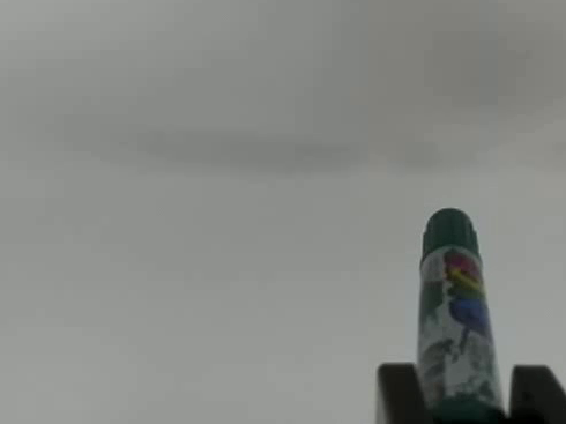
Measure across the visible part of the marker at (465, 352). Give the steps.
Real span: about 1.7 cm
Edge pixels: (417, 359), (494, 348)
Apparent span = sqrt((494 - 417)^2 + (359 - 348)^2) = 78 px
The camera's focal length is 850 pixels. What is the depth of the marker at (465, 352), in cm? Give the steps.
Depth = focal length * real span / apparent span = 850 * 1.7 / 78 = 18.5 cm
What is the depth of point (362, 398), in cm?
45.6
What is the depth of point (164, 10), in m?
0.27
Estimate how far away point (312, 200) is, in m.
0.33
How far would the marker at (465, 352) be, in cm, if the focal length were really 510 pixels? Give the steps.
Depth = focal length * real span / apparent span = 510 * 1.7 / 78 = 11.1 cm
